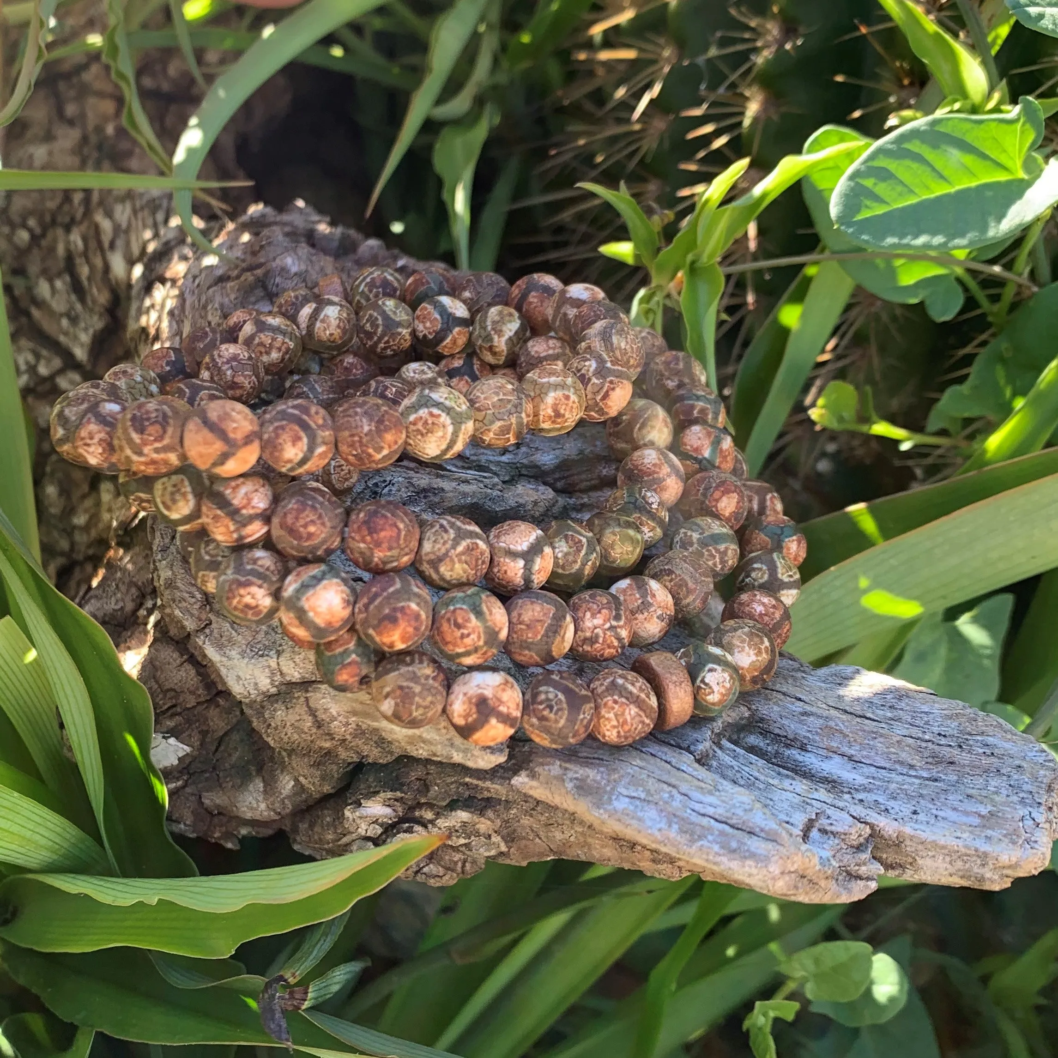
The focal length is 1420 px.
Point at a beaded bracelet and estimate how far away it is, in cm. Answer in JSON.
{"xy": [438, 421], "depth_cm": 16.1}
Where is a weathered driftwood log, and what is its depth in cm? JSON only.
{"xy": [586, 802], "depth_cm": 15.1}
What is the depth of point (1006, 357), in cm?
20.9
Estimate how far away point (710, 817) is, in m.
0.150
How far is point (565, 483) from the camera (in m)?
0.187
